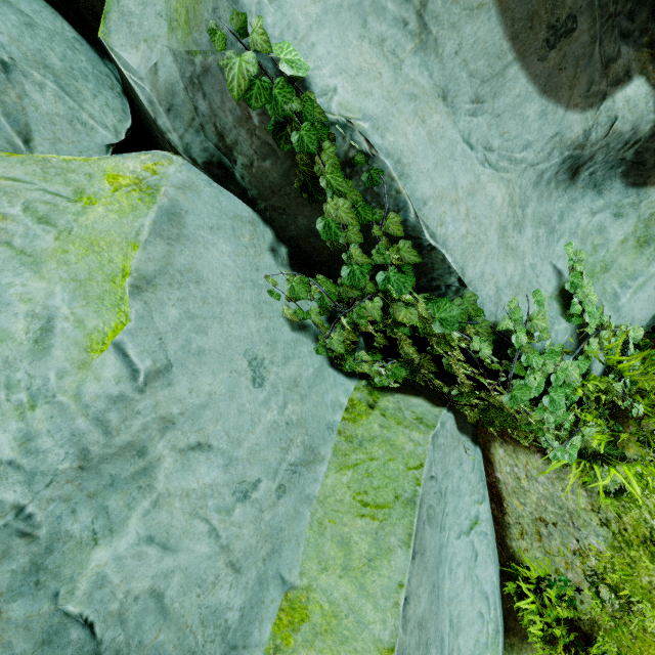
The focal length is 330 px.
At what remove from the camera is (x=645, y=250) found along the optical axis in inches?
109

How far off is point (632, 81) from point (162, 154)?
10.4ft

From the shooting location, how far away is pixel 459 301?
2193mm

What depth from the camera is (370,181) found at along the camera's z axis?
1832 millimetres

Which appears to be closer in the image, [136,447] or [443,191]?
[136,447]

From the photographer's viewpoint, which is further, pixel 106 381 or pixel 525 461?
pixel 525 461

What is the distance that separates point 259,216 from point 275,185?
1.26 feet

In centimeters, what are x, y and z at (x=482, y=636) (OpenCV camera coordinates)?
(139, 277, 294)

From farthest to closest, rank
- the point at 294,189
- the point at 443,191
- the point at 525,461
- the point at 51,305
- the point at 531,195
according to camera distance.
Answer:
1. the point at 525,461
2. the point at 531,195
3. the point at 294,189
4. the point at 443,191
5. the point at 51,305

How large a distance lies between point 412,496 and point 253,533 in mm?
1195

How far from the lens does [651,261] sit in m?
2.76

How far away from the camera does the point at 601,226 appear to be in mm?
2791

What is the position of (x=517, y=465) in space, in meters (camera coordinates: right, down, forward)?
(1.83, 1.33, 3.16)

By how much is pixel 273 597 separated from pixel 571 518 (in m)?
2.70

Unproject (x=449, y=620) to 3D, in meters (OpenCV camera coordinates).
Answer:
(1.04, 2.50, 2.79)

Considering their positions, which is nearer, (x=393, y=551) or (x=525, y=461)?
(x=393, y=551)

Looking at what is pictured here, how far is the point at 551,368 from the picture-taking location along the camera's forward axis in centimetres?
237

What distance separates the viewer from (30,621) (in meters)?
1.30

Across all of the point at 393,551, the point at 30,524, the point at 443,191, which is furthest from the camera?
the point at 393,551

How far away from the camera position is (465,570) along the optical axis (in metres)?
2.97

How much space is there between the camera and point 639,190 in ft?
8.88

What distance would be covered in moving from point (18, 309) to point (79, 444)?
0.77 meters

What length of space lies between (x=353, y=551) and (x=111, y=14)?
3.55 m
